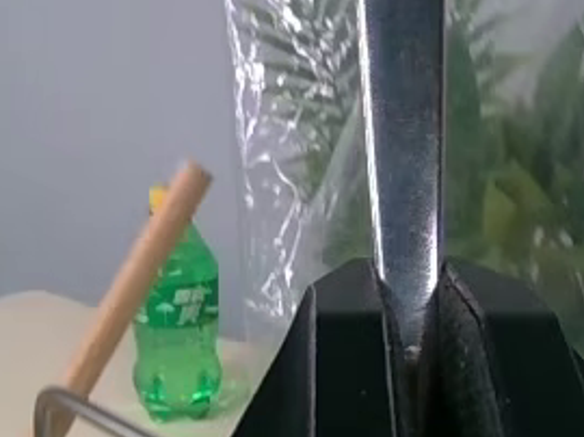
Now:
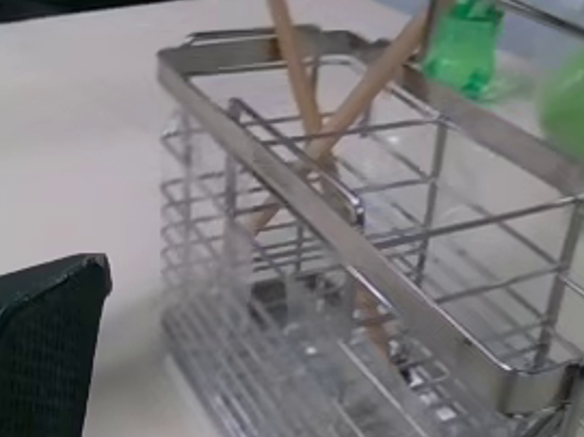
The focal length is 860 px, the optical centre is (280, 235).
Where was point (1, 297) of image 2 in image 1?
on the gripper
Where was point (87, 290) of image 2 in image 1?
on the gripper
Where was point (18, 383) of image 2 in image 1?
on the gripper
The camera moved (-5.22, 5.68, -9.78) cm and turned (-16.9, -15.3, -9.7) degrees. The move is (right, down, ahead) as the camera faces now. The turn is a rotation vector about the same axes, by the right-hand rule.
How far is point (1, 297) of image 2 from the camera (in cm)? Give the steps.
Same point in image 1: it moves with the camera, so can't triangulate
Depth ≈ 8.0 cm
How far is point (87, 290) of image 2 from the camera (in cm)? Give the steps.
Same point in image 1: it moves with the camera, so can't triangulate
Depth ≈ 9.6 cm
